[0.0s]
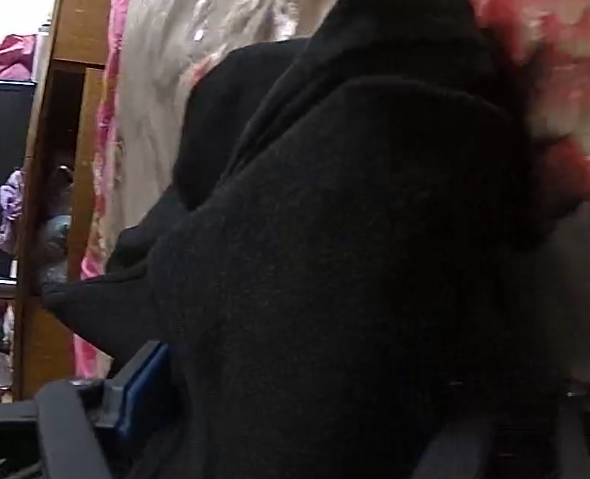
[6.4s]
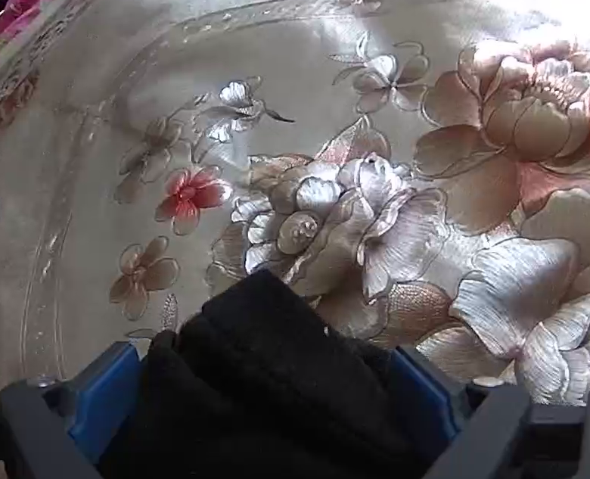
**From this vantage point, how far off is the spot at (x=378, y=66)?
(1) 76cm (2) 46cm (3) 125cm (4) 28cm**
4

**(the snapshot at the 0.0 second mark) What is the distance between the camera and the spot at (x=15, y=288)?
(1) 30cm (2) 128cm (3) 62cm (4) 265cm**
2

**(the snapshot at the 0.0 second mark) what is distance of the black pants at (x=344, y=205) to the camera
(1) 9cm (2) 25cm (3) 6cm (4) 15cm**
1

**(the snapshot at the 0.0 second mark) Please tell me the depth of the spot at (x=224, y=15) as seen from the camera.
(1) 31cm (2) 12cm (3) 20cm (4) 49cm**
1

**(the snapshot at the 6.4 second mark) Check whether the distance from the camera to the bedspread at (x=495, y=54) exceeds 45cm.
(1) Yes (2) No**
2

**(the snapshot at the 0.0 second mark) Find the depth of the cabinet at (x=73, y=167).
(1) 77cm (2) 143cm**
2

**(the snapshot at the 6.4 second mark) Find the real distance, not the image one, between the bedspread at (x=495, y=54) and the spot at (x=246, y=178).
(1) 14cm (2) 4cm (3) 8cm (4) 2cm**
1

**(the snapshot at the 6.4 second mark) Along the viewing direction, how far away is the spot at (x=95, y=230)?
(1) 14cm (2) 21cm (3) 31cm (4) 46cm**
3

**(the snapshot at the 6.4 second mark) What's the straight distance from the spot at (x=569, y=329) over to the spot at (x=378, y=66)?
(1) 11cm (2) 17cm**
2

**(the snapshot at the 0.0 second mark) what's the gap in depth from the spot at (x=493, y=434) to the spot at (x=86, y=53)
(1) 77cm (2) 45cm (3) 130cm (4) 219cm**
3

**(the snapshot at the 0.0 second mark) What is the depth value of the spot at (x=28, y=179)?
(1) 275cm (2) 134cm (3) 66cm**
2

